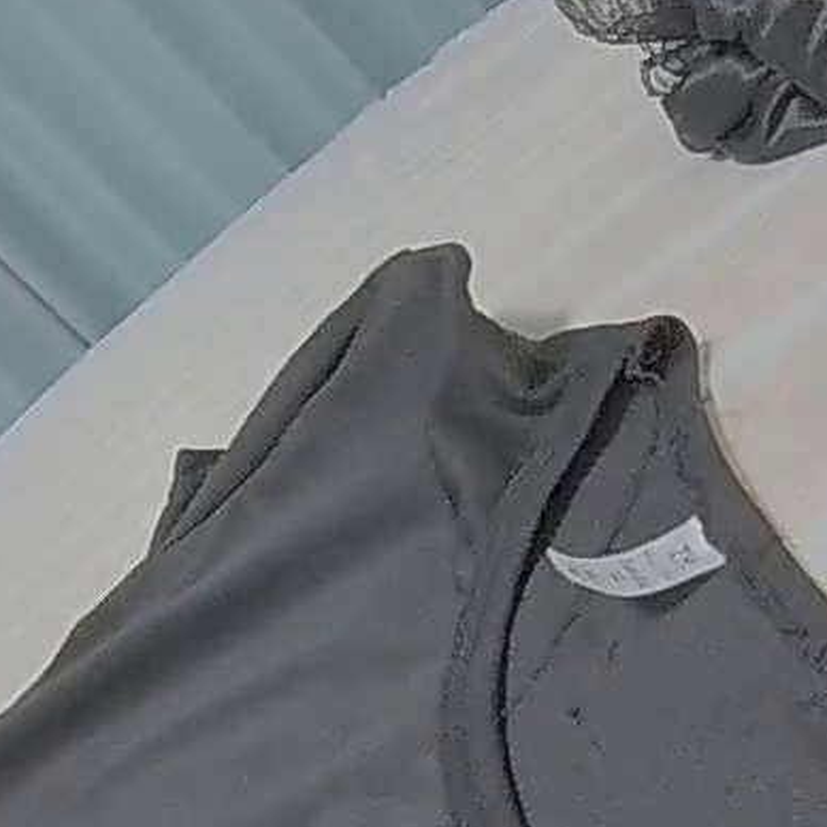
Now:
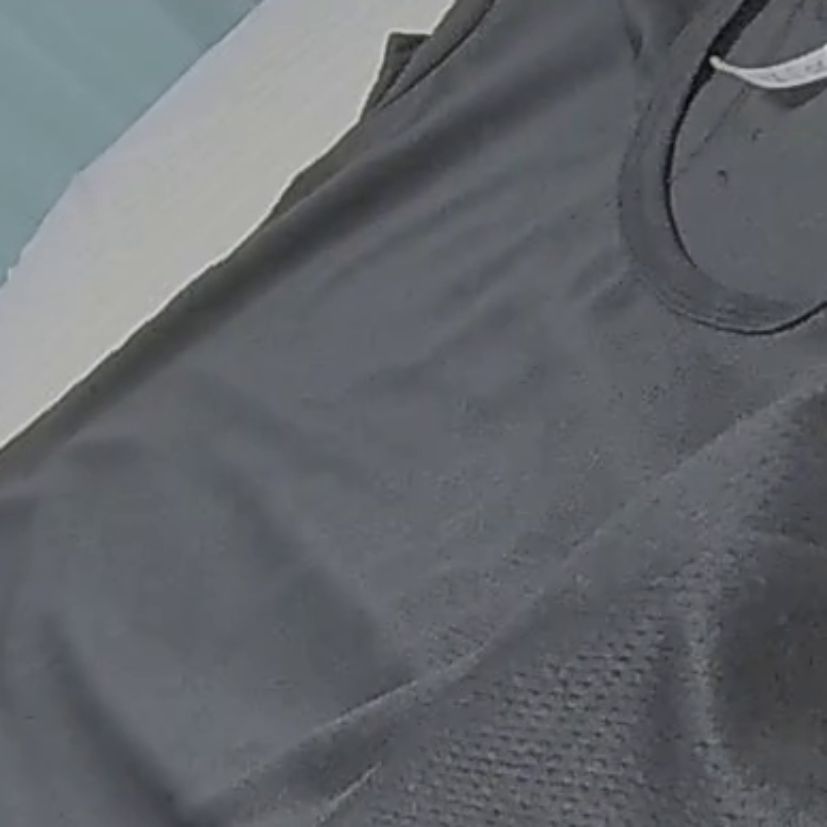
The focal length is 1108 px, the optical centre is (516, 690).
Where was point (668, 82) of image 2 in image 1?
[494, 559]
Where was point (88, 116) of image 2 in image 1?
out of view
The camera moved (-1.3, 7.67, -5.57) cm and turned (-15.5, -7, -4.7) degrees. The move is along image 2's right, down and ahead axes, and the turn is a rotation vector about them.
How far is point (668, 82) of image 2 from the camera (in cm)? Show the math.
In image 1: (494, 559)
Lens distortion: too large to triangulate
Estimated depth ~ 28.0 cm
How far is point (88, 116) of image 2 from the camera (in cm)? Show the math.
In image 1: out of view, so can't triangulate
Estimated depth ~ 173.6 cm
